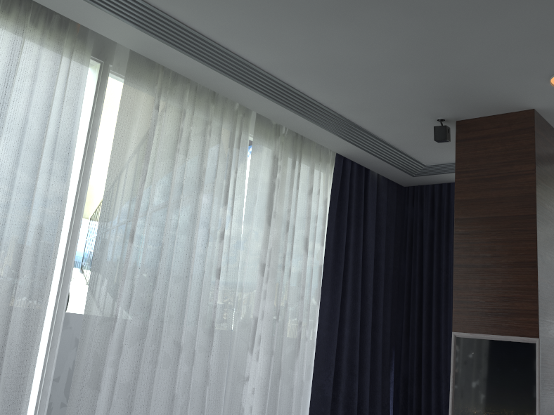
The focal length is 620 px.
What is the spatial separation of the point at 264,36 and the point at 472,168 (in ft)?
5.36

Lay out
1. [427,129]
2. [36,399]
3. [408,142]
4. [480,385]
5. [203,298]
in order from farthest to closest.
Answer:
[408,142], [427,129], [203,298], [480,385], [36,399]

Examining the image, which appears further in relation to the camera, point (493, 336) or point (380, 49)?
point (493, 336)

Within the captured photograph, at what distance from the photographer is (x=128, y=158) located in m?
3.53

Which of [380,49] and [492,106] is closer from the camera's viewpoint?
[380,49]

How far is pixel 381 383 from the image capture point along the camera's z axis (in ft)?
17.3

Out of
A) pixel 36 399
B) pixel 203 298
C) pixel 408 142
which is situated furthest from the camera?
pixel 408 142

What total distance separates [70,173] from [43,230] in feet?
1.09

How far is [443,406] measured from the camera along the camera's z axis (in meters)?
5.17

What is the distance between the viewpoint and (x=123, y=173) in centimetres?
347

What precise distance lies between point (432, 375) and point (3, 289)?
11.8ft

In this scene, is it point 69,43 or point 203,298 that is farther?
point 203,298

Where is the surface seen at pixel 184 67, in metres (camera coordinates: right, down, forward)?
(-0.55, -0.83, 3.64)

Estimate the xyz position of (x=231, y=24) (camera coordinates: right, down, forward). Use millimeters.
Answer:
(-228, -923, 3065)

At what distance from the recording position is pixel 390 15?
2.84 meters

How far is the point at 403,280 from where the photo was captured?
5.67m

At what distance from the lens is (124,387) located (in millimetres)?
3403

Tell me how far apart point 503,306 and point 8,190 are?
109 inches

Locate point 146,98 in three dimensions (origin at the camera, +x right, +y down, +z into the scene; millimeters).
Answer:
(-772, -645, 3623)

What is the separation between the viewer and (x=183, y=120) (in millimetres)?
3773

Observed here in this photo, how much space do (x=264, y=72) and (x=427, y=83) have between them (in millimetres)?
938

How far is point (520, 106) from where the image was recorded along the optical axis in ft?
12.3

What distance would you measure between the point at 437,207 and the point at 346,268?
1121mm
